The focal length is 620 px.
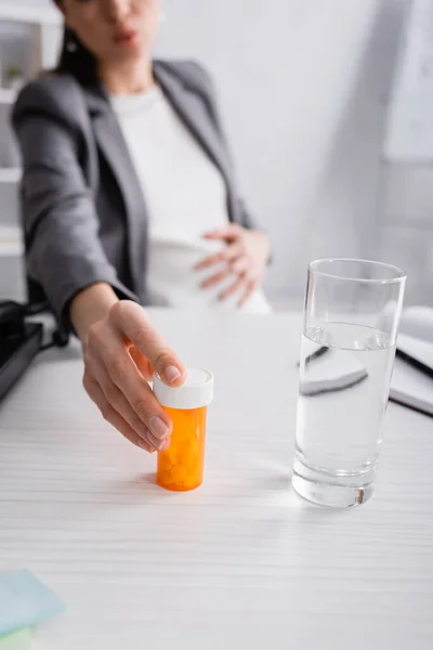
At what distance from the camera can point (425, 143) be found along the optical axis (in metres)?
2.72

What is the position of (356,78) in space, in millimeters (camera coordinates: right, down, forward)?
(645, -1133, 2848)

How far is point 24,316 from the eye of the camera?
81cm

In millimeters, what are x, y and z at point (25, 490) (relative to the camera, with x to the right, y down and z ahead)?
(-153, 132, 496)

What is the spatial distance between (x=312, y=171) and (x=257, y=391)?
7.96ft

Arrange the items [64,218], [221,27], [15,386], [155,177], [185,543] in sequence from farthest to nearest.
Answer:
[221,27]
[155,177]
[64,218]
[15,386]
[185,543]

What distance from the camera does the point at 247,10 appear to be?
2697 mm

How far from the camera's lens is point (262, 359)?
2.65 ft

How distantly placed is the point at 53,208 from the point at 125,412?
48 cm

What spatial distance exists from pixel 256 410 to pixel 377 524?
0.70 ft

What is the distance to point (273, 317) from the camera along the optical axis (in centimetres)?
98

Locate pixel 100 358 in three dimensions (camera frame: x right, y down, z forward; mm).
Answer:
(-109, 31, 582)

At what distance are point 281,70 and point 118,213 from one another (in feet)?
6.46

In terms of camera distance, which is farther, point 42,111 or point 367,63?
point 367,63

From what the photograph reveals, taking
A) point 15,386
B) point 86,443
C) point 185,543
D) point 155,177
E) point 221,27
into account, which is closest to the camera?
point 185,543

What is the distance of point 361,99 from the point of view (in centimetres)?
287

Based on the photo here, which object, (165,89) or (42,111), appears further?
(165,89)

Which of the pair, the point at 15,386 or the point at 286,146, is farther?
the point at 286,146

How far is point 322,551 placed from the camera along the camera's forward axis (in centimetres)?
44

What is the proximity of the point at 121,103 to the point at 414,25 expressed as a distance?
6.07ft

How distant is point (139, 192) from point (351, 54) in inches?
81.6

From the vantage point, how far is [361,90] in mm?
2861

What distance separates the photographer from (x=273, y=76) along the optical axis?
9.22 feet
